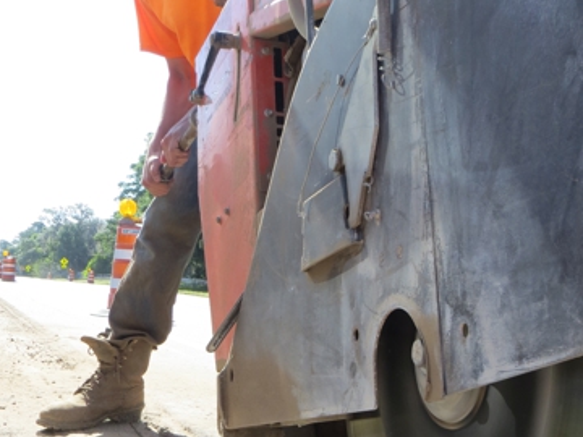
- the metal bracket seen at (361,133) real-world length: 1 foot
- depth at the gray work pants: 13 feet
